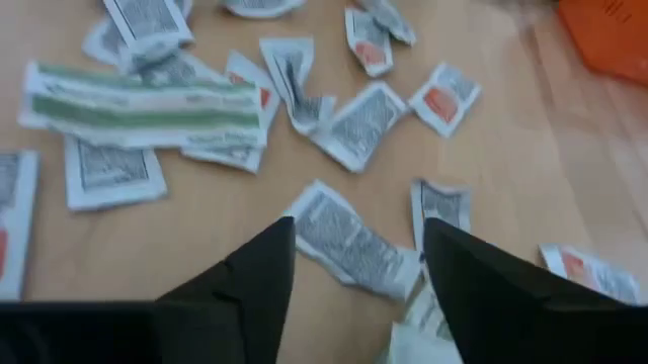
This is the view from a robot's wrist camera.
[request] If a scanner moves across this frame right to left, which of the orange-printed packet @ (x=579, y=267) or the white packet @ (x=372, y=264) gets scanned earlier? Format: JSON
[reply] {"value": "the orange-printed packet"}
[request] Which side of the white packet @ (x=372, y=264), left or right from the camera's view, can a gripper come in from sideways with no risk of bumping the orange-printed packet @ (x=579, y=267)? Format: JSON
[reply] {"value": "left"}
